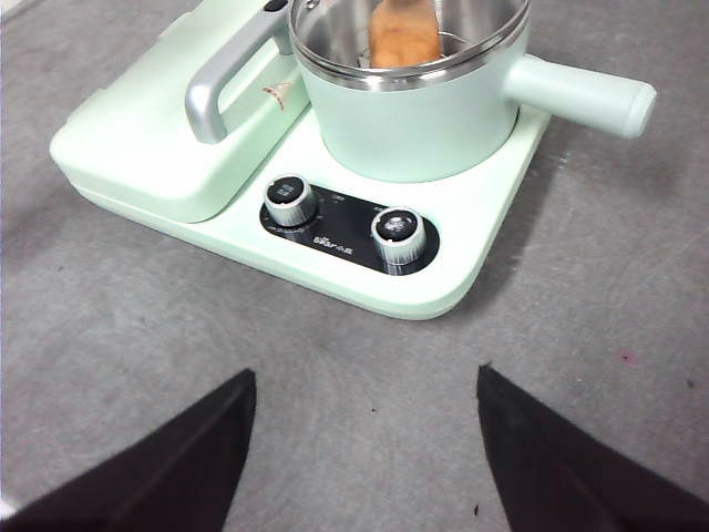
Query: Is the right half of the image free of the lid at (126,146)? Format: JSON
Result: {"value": "yes"}
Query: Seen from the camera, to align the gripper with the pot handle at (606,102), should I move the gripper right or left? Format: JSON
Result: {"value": "right"}
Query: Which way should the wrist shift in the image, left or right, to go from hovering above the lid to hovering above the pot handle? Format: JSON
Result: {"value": "right"}
